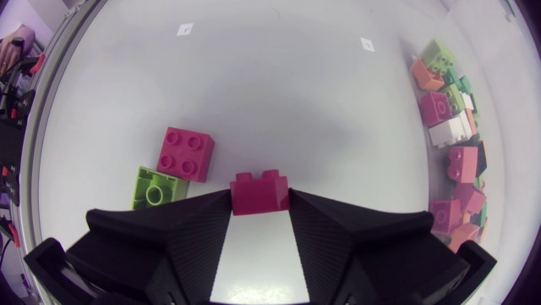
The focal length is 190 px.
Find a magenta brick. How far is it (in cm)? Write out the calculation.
Location: (259, 192)
Opposite edges: (258, 178), (261, 213)
Size in the image = √((261 - 258)² + (213 - 178)²) = 35 px
True size ≈ 2.4 cm
Distance = focal length · true size / size in the image = 190 · 2.4 / 35 = 13.0 cm
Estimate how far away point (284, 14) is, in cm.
17.5
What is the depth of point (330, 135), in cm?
14.4
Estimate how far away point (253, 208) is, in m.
0.125
